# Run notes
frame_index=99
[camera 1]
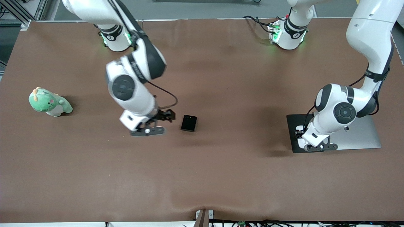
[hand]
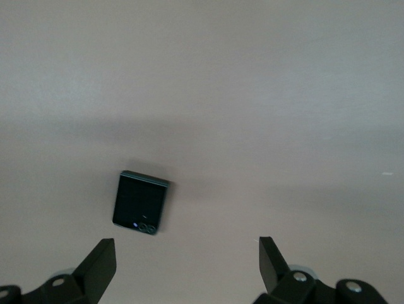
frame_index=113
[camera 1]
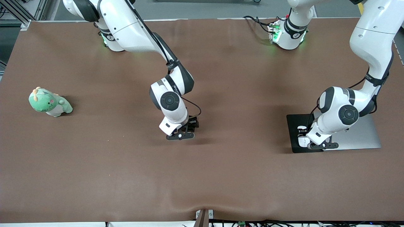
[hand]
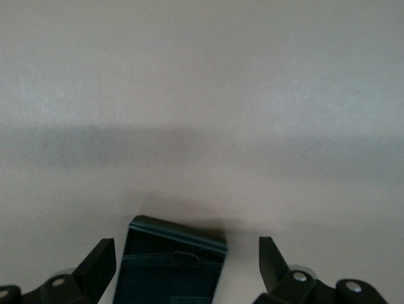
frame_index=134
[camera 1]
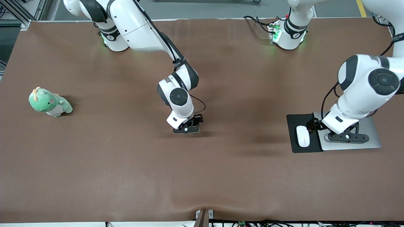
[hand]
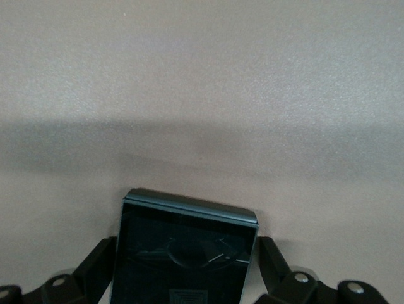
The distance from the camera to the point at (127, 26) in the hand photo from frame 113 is 168 mm.
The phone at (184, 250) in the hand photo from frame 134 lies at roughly 129 mm from the camera.
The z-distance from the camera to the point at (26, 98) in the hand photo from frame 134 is 136 mm.
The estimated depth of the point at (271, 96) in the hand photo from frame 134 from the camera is 131 mm.
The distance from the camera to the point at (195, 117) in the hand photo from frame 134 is 134 mm.
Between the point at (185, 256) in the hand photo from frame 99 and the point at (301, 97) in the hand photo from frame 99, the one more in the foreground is the point at (301, 97) in the hand photo from frame 99.
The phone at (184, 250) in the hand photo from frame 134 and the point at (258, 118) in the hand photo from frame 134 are 81 mm apart.
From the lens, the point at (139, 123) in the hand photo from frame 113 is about 175 mm away.
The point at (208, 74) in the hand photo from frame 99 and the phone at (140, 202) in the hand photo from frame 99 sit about 205 mm from each other.
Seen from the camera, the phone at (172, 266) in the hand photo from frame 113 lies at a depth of 168 mm.
